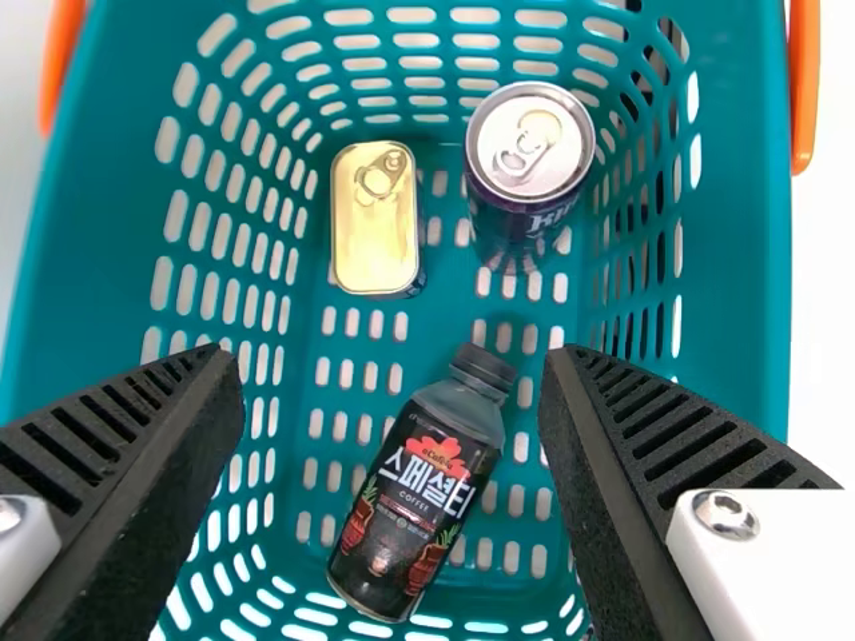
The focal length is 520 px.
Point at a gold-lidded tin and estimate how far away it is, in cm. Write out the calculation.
Pixel: (376, 221)
Edges: (367, 142), (377, 297)
Size in pixels = sqrt((377 - 367)**2 + (297 - 142)**2) = 155 px
Real size ~ 10.3 cm
Depth = focal length * real size / size in pixels = 520 * 10.3 / 155 = 34.6 cm
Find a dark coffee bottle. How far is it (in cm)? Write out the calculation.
Pixel: (421, 496)
Edges: (357, 609), (492, 355)
Size in pixels = sqrt((492 - 357)**2 + (609 - 355)**2) = 288 px
Real size ~ 16.4 cm
Depth = focal length * real size / size in pixels = 520 * 16.4 / 288 = 29.6 cm
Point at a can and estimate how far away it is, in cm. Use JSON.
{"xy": [531, 147], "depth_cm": 22.4}
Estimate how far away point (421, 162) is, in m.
0.387
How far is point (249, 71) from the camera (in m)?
0.287
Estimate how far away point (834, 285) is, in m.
0.275
